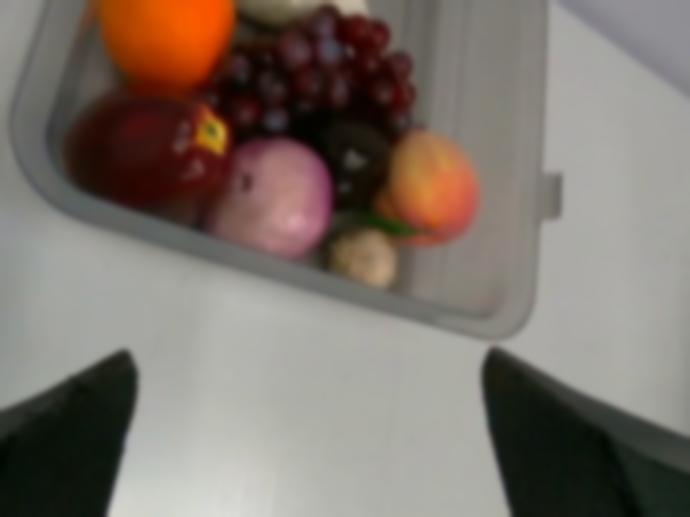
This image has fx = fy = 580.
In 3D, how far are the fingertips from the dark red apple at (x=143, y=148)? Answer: 0.16 metres
